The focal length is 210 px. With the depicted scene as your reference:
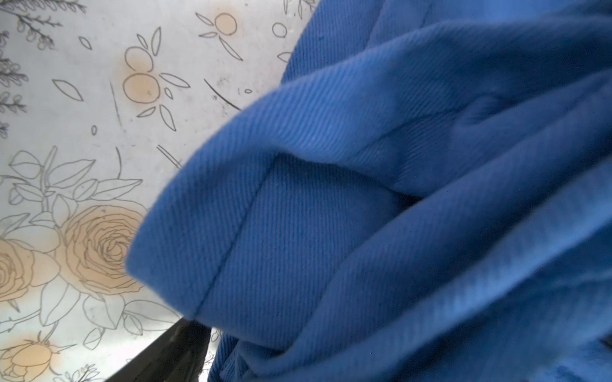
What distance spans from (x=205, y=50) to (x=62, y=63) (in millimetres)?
50

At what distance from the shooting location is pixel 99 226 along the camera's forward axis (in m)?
0.09

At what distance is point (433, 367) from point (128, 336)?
12.5cm

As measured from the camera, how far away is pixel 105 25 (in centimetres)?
8.0

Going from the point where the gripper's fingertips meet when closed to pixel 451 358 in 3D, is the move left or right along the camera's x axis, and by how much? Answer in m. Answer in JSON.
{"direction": "right", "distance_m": 0.039}

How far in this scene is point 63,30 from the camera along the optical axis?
7.7 cm

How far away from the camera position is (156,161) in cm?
9.1

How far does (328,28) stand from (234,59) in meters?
0.04

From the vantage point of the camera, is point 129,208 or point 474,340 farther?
point 129,208

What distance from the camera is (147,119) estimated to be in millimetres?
88

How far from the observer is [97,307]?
9.4cm

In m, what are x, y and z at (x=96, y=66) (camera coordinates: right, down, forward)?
(-0.080, -0.044, 0.081)

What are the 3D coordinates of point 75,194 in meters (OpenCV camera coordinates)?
(-0.093, 0.001, 0.086)

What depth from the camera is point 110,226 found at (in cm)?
9.0

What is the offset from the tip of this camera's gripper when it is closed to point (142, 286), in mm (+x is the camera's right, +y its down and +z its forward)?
(-76, -11, 1)

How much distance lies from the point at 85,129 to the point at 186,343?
0.282 ft

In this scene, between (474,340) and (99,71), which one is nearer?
(474,340)

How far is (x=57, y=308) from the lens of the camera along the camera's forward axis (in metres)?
0.09

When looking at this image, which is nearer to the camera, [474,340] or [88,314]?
[474,340]

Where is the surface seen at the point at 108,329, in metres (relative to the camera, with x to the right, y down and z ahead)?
(-0.090, 0.058, 0.096)

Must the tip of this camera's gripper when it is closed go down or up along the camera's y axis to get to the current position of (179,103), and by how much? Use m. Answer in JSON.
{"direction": "up", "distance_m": 0.085}

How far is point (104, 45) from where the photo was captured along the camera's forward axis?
0.264 ft

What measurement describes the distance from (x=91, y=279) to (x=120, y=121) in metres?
0.06

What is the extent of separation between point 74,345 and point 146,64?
0.384ft

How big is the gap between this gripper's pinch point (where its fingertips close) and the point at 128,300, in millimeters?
82
